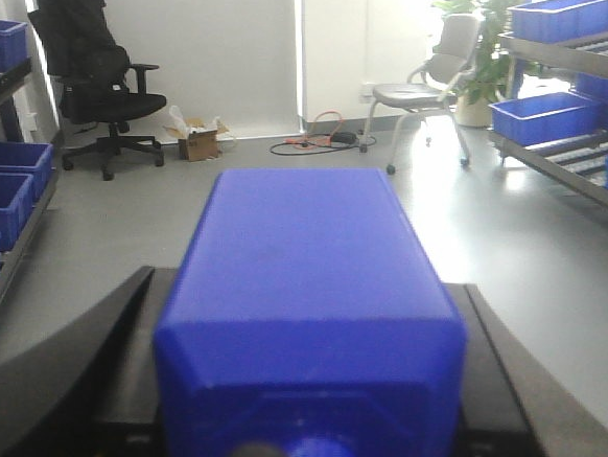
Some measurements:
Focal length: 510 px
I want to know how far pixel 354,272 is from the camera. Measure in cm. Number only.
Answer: 8
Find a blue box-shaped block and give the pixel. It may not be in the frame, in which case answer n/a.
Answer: 307,287
